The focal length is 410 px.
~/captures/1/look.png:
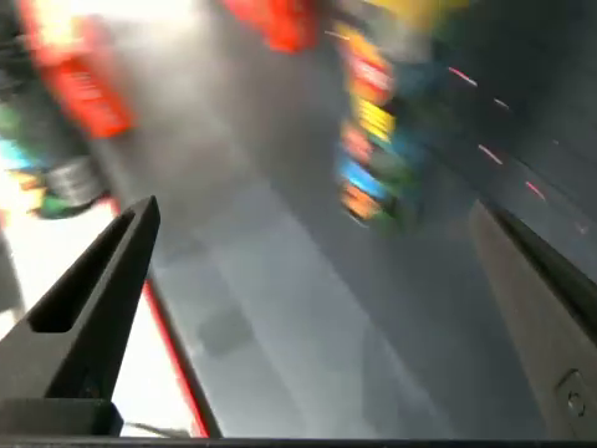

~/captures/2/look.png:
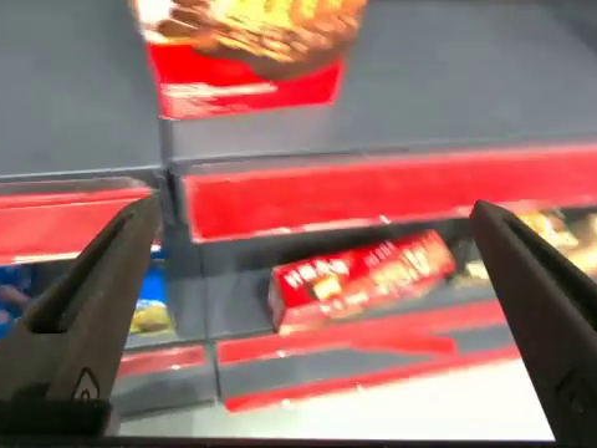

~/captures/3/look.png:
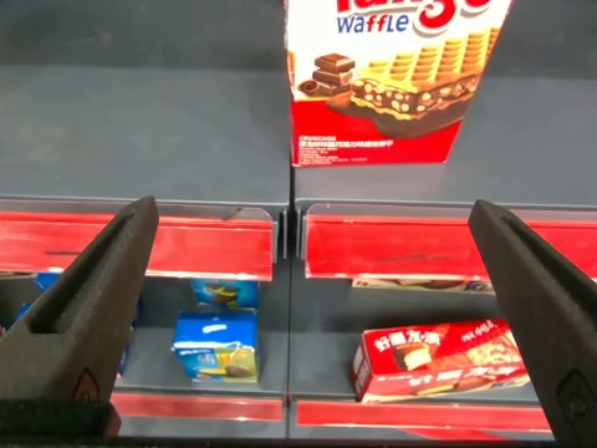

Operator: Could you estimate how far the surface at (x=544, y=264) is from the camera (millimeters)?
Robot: 97 millimeters
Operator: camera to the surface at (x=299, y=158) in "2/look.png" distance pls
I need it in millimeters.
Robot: 217 millimeters
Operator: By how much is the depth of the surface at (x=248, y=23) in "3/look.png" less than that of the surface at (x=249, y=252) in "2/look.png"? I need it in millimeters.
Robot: 268 millimeters
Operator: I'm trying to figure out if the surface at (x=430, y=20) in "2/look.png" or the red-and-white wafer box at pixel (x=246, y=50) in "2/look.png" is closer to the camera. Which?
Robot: The red-and-white wafer box at pixel (x=246, y=50) in "2/look.png"
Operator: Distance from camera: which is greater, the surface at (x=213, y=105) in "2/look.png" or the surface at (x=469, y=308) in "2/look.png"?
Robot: The surface at (x=469, y=308) in "2/look.png"
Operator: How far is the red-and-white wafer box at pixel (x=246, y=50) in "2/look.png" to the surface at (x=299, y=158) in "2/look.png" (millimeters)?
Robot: 60 millimeters
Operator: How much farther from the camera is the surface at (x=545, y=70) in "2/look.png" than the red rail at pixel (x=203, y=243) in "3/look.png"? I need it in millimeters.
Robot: 41 millimeters
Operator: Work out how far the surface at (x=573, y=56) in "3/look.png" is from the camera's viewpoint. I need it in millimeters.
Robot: 327 millimeters
